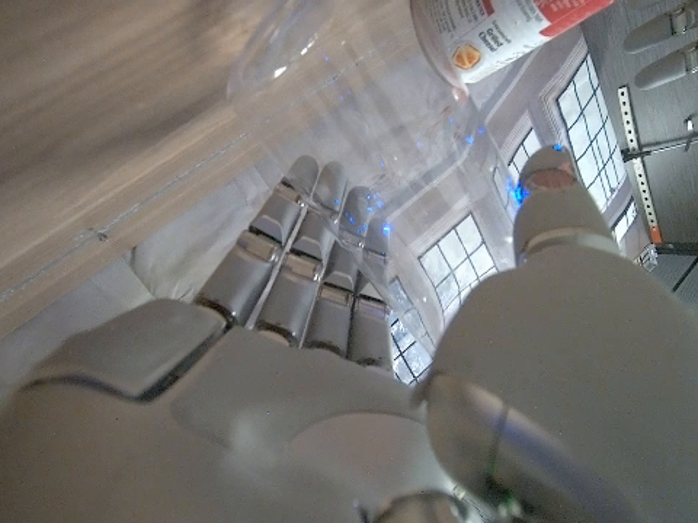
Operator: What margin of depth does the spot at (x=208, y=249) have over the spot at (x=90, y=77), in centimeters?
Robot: 43.1 centimetres
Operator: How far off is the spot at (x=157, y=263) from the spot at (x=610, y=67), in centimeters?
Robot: 205.2 centimetres
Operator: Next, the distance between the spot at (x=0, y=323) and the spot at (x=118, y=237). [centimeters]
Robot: 14.6 centimetres
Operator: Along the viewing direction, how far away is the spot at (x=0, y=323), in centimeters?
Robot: 32.4 centimetres
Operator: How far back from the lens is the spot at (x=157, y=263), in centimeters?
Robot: 49.3 centimetres
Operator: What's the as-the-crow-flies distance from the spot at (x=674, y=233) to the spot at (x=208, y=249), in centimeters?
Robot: 237.0 centimetres
